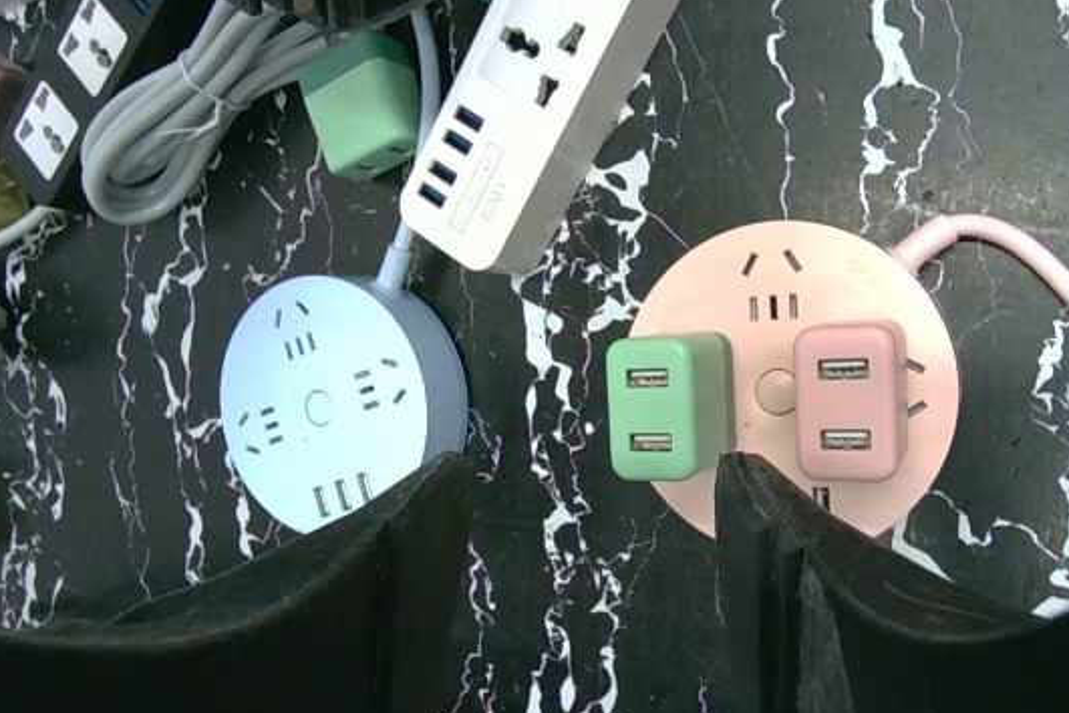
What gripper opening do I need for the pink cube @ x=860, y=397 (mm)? 27 millimetres
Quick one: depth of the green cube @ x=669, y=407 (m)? It's 0.217 metres away.
